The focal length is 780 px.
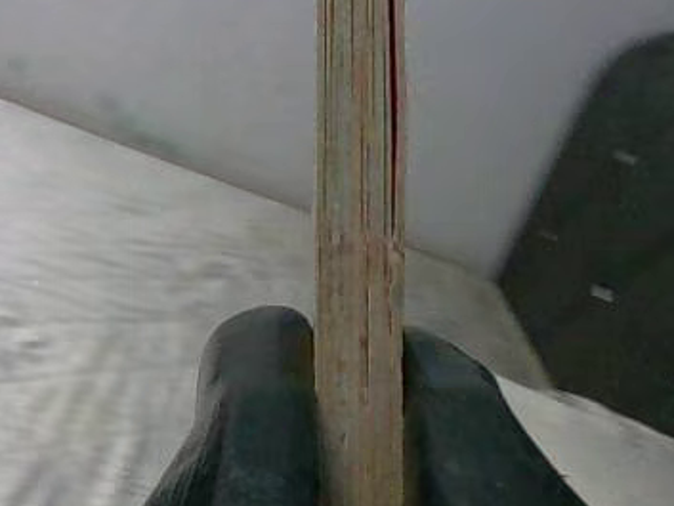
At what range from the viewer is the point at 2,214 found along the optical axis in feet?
3.364

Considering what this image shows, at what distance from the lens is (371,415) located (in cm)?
6.9

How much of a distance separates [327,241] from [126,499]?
0.626 metres

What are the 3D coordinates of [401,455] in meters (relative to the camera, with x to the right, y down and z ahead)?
(0.006, 0.018, 0.068)

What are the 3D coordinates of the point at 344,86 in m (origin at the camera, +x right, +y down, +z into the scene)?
(0.001, -0.017, 0.080)

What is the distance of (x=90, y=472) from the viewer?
650 millimetres

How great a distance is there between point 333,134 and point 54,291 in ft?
2.906

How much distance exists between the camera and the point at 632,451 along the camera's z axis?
0.743 metres

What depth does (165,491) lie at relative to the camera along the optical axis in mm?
66

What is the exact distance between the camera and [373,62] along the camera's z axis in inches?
3.12

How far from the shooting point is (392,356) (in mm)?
71

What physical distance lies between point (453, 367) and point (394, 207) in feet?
0.056

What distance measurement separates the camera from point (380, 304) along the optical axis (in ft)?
0.237

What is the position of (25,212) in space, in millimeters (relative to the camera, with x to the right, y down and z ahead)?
(-431, -55, 1061)

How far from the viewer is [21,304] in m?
0.846

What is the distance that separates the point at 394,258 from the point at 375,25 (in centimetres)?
2.4

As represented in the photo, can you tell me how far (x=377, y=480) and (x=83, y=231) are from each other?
107.1 centimetres

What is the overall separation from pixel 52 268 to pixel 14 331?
0.167 m
